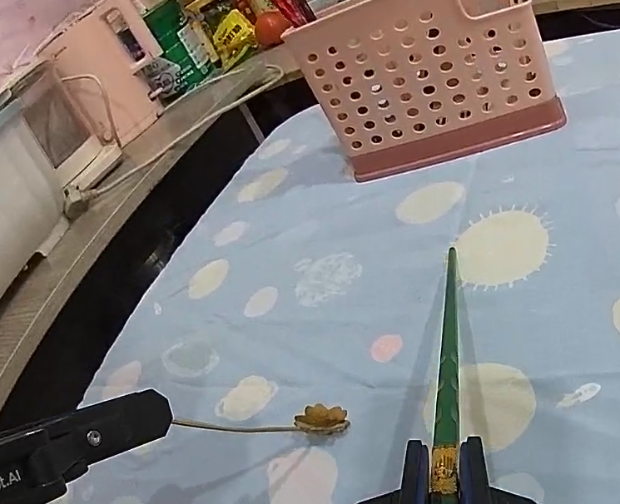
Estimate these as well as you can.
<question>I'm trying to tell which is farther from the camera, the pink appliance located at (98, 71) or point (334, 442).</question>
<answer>The pink appliance located at (98, 71).</answer>
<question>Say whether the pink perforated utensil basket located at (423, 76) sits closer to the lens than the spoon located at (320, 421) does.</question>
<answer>No.</answer>
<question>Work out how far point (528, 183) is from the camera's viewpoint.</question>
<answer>0.326 metres.</answer>
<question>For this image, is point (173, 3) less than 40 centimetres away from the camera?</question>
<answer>No.</answer>
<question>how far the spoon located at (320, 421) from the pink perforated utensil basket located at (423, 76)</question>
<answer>0.263 metres.</answer>
